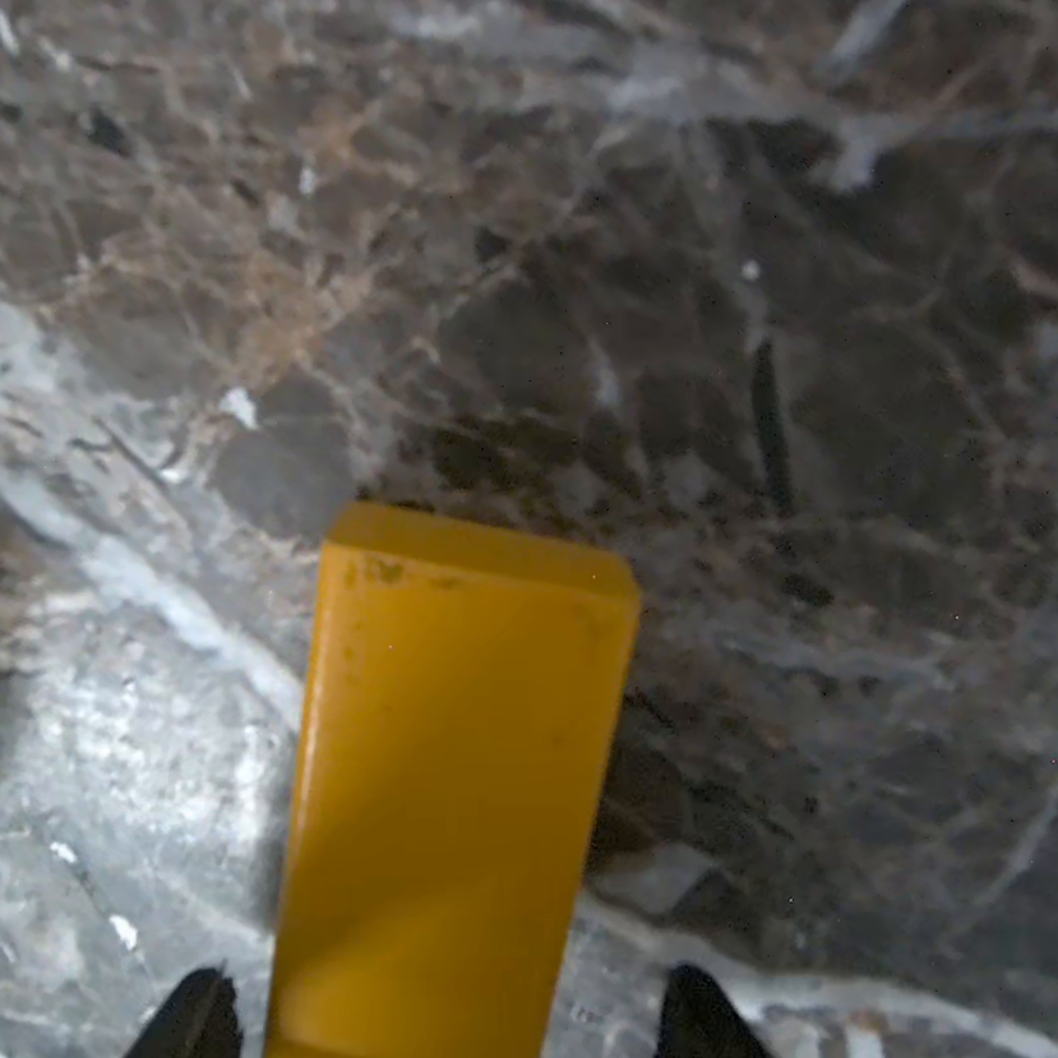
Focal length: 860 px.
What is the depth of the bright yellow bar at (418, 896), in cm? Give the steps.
True span ≈ 2.8 cm
Edge pixels: (285, 881), (569, 915)
Apparent span = sqrt((569 - 285)^2 + (915 - 881)^2) = 286 px
Depth = focal length * true span / apparent span = 860 * 2.8 / 286 = 8.4 cm
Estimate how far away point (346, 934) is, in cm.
8.6
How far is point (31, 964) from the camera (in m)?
0.109
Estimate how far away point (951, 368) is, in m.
0.082
